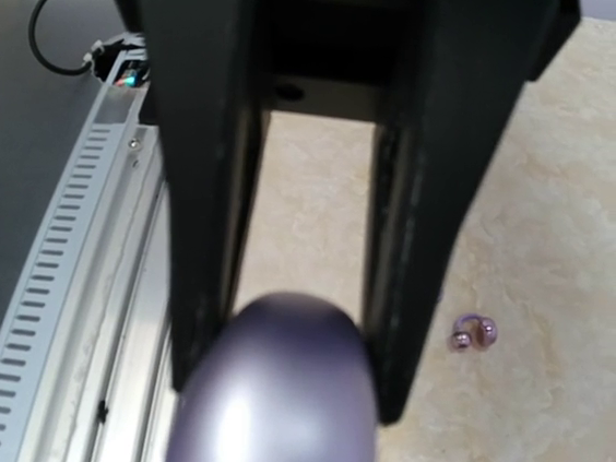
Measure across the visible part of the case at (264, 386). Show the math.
Physical span ≈ 2.6 cm
Opposite edges: (185, 386), (372, 386)
Apparent span = 372 - 185 = 187 px
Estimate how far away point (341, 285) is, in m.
0.38
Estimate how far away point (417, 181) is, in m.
0.08
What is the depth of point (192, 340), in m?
0.09
